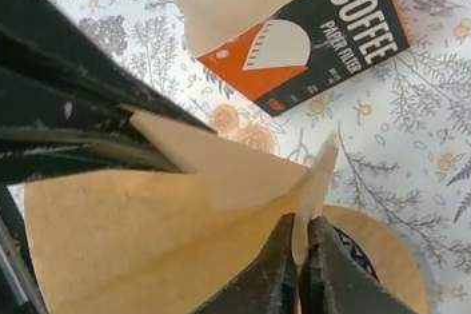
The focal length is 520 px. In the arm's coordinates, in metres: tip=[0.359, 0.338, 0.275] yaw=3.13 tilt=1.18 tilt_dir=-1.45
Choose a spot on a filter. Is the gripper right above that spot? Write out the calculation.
Filter: at (139, 231)
Going straight down, the gripper lands at: (388, 267)
Gap right in the picture ~ -0.049 m
Gap up in the picture ~ 0.000 m
Picture right, in the arm's axes = (cos(yaw), sin(yaw)) = (cos(3.13), sin(3.13)) = (-1.000, 0.012)
Picture up, in the arm's axes = (-sin(yaw), cos(yaw)) = (-0.012, -1.000)
Move = gap right * picture right + gap up * picture up = -0.049 * (-1.000, 0.012) + 0.000 * (-0.012, -1.000) = (0.049, -0.001) m
New position = tip + move = (0.359, 0.338) + (0.049, -0.001) = (0.408, 0.337) m
Distance to move = sqrt(0.049**2 + (-0.001)**2) = 0.049 m
Lined up (within 0.02 m)? 0.049 >= 0.02, so no
